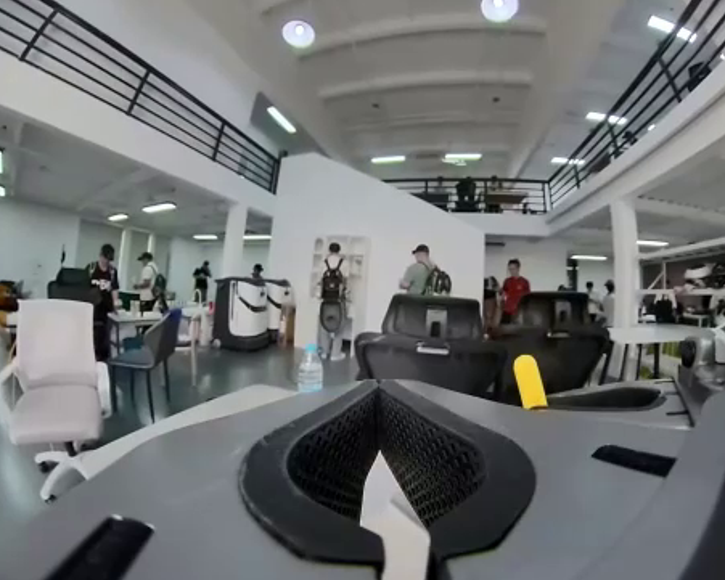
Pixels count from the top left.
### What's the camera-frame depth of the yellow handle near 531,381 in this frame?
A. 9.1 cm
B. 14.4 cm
B

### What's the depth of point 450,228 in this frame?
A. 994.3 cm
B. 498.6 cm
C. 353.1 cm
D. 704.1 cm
C

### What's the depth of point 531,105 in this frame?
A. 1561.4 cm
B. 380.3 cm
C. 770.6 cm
B

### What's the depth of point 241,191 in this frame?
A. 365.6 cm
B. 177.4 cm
A

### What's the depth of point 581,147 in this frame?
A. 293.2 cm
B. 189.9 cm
A

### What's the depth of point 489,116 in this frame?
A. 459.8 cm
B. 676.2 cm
A

